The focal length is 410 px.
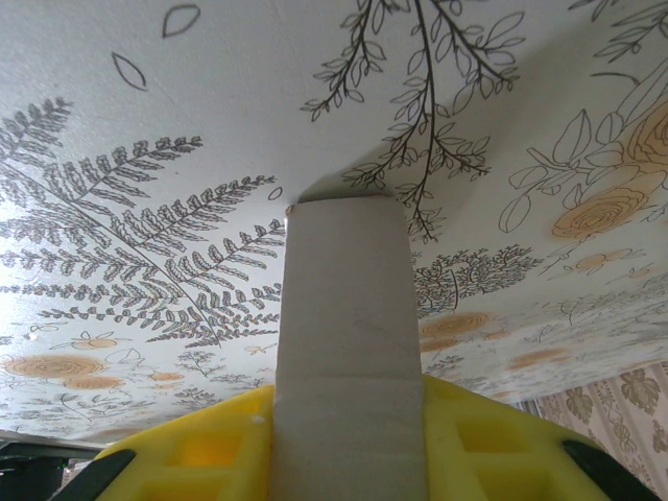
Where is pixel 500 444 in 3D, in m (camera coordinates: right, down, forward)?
(0.028, 0.034, 0.070)

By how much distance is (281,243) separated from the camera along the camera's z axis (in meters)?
0.114

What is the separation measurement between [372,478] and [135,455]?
0.126 feet

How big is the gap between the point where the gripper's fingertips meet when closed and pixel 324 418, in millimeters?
21

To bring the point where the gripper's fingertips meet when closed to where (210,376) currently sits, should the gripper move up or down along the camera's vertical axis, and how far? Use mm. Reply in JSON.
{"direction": "down", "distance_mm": 41}

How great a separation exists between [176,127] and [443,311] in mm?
152

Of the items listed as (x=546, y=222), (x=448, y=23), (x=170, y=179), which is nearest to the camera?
(x=448, y=23)

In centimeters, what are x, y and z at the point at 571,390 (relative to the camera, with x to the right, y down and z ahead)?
(41.8, 24.9, 71.9)

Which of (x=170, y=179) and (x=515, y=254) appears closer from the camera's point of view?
(x=170, y=179)

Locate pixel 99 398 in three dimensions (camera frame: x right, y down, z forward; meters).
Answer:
(-0.151, 0.093, 0.255)

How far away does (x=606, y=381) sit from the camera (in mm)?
635

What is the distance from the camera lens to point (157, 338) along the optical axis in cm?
17.1

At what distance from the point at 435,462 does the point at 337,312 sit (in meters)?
0.032

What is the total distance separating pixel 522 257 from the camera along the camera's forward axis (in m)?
0.147

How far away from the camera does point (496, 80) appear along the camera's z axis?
0.073m

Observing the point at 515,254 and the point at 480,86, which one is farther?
the point at 515,254

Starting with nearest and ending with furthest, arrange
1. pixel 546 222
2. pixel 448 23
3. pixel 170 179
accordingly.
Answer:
pixel 448 23 → pixel 170 179 → pixel 546 222

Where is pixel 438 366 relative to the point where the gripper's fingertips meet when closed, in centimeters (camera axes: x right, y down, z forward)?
(7.9, 5.8, 22.9)

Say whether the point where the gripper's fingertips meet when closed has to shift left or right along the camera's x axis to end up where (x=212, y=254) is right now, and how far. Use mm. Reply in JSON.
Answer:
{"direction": "left", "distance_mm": 37}

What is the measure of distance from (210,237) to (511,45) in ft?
0.261

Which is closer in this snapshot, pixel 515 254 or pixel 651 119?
pixel 651 119

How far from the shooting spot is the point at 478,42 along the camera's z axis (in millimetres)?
65

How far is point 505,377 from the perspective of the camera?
438 mm

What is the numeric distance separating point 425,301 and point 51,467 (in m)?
0.501

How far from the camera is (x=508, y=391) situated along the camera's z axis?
58.4 cm

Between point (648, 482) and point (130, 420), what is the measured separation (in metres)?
0.692

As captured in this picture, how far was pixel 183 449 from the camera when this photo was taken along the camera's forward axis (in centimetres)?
6.8
